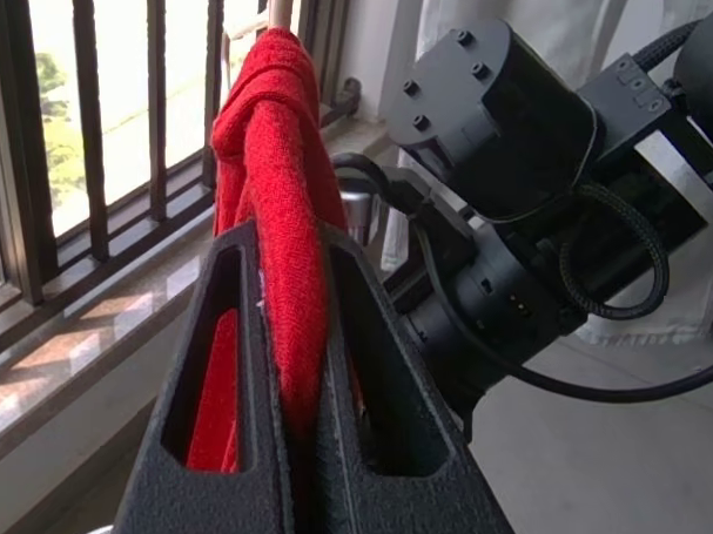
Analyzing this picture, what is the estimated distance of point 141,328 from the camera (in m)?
1.113

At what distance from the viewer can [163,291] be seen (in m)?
1.179

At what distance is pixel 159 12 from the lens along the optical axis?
100.3 cm

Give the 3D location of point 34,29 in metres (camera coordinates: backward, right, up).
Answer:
(-0.852, -0.378, 0.281)

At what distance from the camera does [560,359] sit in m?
1.609

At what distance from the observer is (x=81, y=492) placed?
44.66 inches

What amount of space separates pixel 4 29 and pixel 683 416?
1349 millimetres

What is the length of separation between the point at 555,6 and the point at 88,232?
26.71 inches

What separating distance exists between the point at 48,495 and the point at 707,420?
1192 mm

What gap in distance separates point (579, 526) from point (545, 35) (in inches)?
32.46

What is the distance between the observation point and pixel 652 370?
1.625 m

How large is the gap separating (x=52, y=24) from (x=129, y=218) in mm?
358

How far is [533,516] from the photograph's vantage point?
1302 mm

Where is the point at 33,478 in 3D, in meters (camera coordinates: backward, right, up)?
(-1.007, -0.451, -0.296)

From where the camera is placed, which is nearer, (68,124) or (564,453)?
(68,124)

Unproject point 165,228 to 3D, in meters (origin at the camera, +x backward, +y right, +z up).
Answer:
(-1.187, -0.306, 0.063)

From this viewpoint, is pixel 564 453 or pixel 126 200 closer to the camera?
pixel 126 200

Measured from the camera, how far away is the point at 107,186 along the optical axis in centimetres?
109.8

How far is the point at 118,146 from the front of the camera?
42.60 inches

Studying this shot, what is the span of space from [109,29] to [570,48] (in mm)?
562
